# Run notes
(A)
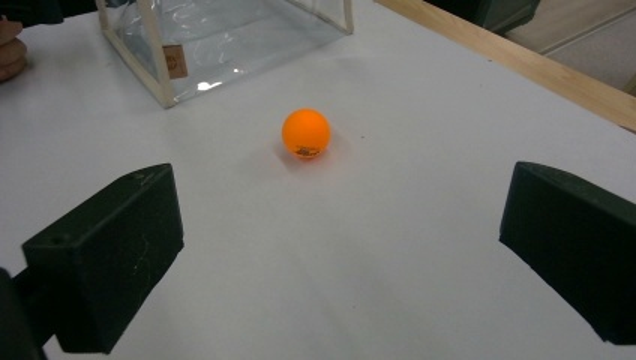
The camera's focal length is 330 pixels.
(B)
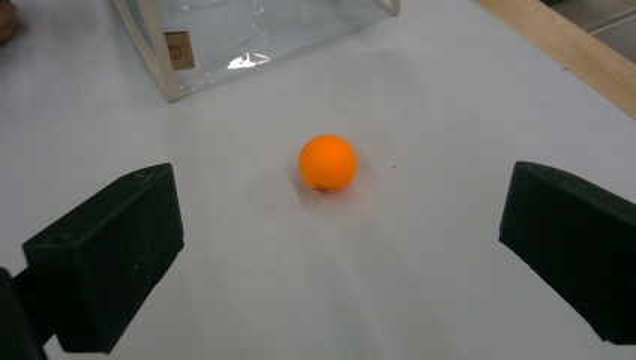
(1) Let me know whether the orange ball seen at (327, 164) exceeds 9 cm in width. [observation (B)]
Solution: no
